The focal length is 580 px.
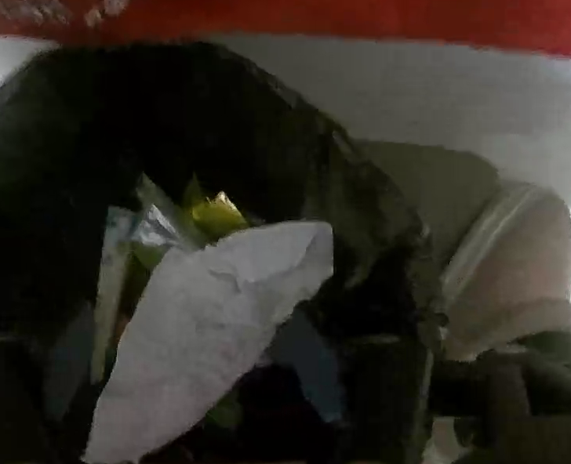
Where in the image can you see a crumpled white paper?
[206,313]

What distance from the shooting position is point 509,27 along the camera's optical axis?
0.176 metres

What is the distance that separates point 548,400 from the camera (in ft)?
0.256

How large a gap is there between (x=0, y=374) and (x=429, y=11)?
0.547 ft

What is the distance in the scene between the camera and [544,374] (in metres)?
0.082

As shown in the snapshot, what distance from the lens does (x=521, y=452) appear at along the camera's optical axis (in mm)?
61

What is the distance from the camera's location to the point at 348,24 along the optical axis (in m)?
0.196

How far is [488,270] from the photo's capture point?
41.1 cm

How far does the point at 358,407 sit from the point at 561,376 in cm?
3.4

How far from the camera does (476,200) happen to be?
17.33 inches

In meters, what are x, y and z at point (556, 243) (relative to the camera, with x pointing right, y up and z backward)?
(0.215, -0.013, -0.426)

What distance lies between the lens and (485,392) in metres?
0.079

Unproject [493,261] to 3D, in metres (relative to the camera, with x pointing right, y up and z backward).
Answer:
(0.155, -0.024, -0.413)

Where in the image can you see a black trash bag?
[49,157]
